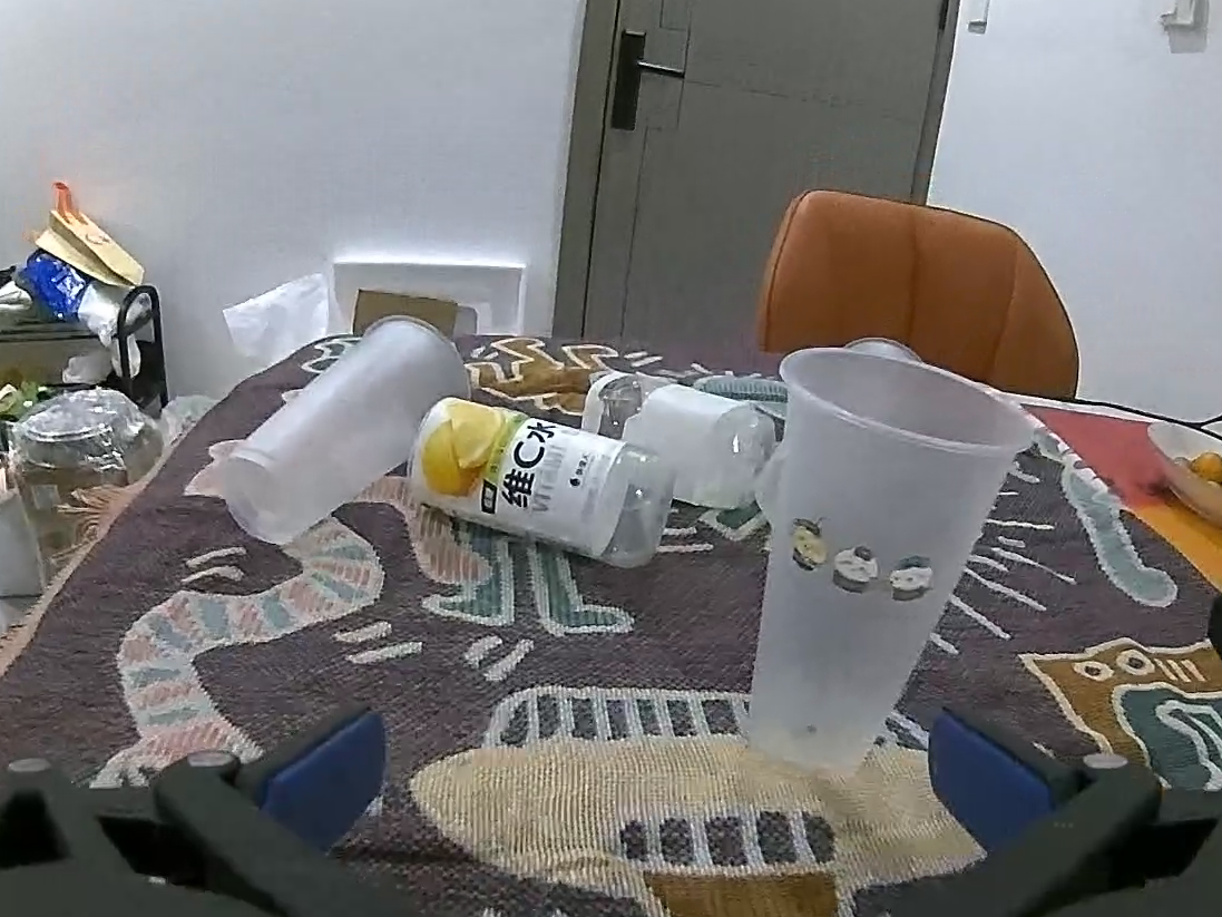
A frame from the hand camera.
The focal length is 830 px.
To pick up the lemon-label bottle @ 522,475, how wide is it across? 5.7 cm
Longest visible extent of the lemon-label bottle @ 522,475? 13.1 cm
How far away does the patterned woven cloth @ 578,781 sit from the point where this was shot? 28.8 cm
distance from camera to the lemon-label bottle @ 522,475? 39.3 cm
Estimate, in the real 3D scene, the distance from the patterned woven cloth @ 578,781 to the lemon-label bottle @ 522,475. 16.0 cm
